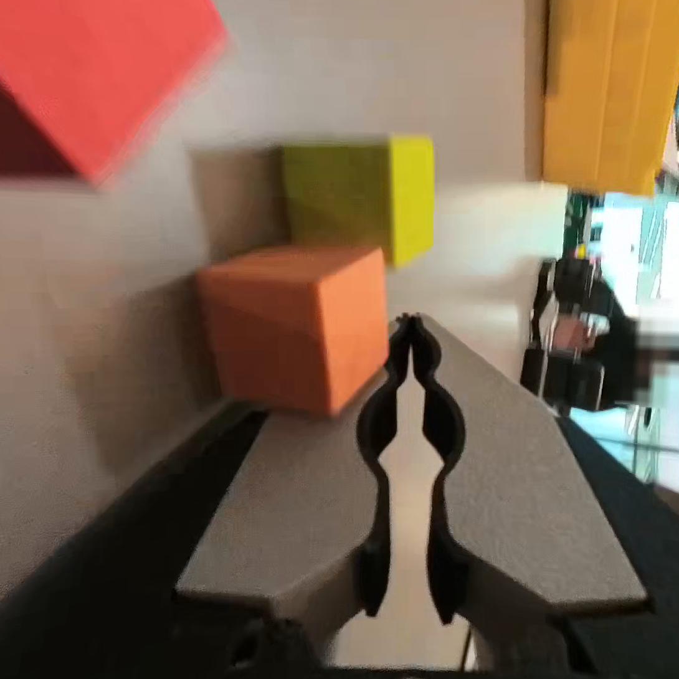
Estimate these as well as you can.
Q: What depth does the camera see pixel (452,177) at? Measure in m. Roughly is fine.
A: 0.21 metres.
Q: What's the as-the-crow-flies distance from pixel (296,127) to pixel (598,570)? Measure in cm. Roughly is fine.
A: 10 centimetres.
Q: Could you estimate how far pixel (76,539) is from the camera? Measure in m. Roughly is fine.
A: 0.08 metres.
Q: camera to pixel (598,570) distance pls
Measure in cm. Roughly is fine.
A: 6 centimetres.
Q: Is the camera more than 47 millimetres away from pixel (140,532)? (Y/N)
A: Y.
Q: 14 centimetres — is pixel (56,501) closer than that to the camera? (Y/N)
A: Y.
